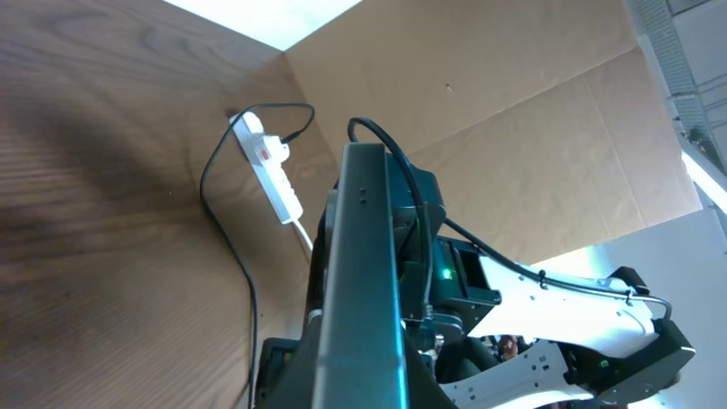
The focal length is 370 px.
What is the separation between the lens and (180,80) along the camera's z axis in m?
0.556

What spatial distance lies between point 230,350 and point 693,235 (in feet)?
14.614

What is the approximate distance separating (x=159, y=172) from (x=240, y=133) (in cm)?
21.1

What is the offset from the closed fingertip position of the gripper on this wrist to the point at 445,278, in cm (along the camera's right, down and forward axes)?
(6.2, 2.3, 18.9)

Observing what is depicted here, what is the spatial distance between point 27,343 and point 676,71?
461.1cm

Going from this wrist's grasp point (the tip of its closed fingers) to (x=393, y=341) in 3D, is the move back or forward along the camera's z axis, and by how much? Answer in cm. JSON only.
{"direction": "back", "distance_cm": 2.6}

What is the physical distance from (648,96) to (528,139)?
27.6 cm

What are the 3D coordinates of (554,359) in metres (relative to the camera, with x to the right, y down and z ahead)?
(0.213, 0.175, 0.415)

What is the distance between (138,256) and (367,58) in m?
0.811

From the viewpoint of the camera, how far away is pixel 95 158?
37.1 centimetres

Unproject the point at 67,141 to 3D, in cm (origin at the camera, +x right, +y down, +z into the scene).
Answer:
(-28.7, -6.1, 35.1)

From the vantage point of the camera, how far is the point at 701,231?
3444 millimetres

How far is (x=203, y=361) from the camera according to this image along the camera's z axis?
39.3 cm

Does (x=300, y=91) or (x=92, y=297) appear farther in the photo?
(x=300, y=91)

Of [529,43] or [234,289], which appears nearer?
[234,289]

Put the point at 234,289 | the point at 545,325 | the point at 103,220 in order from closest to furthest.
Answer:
the point at 545,325 → the point at 103,220 → the point at 234,289

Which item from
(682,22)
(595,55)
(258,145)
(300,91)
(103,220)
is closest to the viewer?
(103,220)

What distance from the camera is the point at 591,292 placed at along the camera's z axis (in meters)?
0.333

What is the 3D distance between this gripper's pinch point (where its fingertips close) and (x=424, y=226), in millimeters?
140

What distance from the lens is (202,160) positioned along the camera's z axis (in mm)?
529

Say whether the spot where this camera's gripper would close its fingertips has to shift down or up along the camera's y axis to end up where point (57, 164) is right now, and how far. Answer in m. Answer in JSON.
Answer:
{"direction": "up", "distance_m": 0.071}

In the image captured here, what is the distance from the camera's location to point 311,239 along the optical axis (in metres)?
0.743

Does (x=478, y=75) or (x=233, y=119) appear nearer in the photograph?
(x=233, y=119)

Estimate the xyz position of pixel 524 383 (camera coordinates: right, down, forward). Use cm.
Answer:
(18.5, 20.9, 42.9)

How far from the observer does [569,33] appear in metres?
0.878

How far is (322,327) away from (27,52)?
1.490 feet

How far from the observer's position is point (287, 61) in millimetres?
1058
